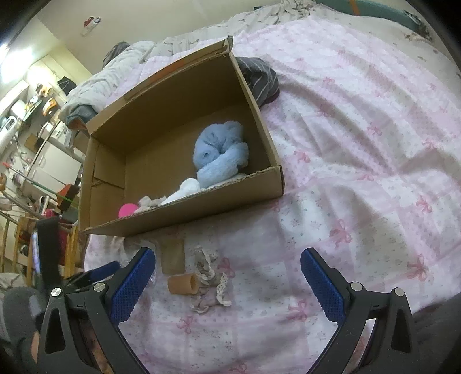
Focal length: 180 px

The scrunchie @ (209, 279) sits 0.168 m from the camera.
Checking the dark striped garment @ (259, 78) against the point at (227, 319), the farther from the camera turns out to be the dark striped garment @ (259, 78).
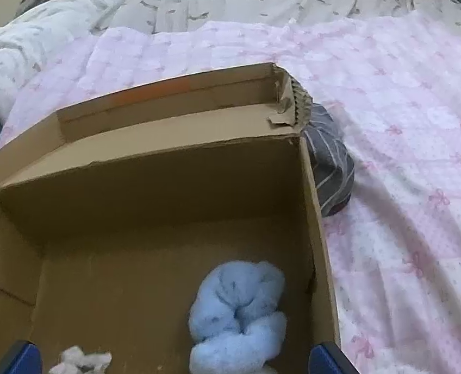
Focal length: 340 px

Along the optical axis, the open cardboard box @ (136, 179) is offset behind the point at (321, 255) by 0.077 m.
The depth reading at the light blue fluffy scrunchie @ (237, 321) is 0.237 m.
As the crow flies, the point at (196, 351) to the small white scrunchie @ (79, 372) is 0.105 m.
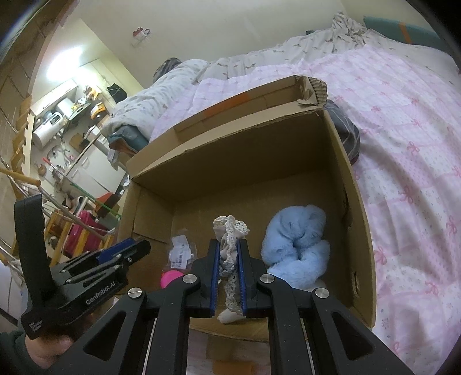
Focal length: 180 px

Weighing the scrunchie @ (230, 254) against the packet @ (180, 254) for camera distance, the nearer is the scrunchie.
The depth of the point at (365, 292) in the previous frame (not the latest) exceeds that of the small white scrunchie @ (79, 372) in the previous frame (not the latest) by 0.050 m.
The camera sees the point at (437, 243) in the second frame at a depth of 0.270 m.
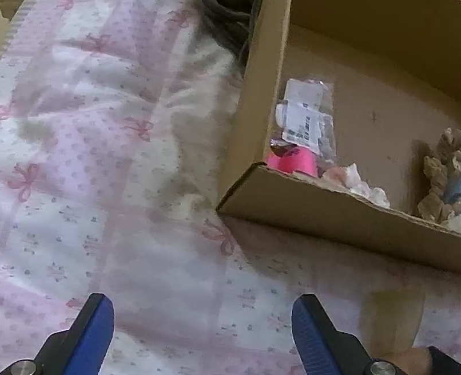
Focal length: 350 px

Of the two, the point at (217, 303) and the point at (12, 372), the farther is the point at (217, 303).
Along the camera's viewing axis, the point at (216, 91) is 0.260 m out.
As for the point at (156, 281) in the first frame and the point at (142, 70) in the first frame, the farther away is the point at (142, 70) in the first frame.
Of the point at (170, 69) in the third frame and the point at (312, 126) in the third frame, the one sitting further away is the point at (170, 69) in the third frame.
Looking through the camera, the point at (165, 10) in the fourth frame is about 0.285 m away.
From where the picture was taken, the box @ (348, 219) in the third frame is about 0.132 m away.
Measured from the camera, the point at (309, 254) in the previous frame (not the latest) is 0.147 m away.
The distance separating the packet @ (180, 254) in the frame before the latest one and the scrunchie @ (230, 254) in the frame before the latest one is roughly 0.183 m.
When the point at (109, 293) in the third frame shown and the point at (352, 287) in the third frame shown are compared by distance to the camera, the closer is the point at (109, 293) in the third frame shown.
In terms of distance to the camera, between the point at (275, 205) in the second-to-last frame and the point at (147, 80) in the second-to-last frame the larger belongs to the point at (147, 80) in the second-to-last frame.
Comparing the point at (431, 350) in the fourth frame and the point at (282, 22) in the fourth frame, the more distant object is the point at (431, 350) in the fourth frame.
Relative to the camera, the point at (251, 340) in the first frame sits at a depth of 0.137 m.
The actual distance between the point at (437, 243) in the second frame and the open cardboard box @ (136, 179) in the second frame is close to 0.276 m.
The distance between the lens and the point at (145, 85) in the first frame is 0.333 m.
